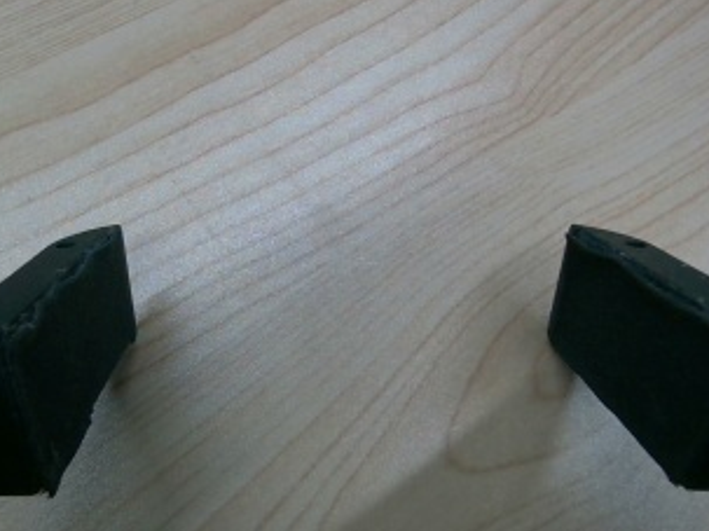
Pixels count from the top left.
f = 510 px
Quick one: depth of the spot at pixel 242,328?
9.9 cm or so.

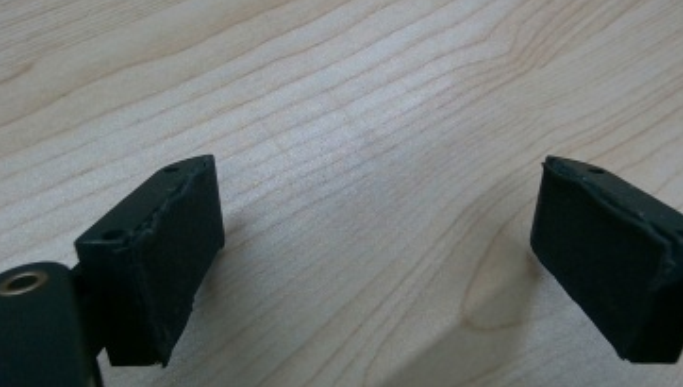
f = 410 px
Quick one: depth of the spot at pixel 323,44?
13.0 cm or so.

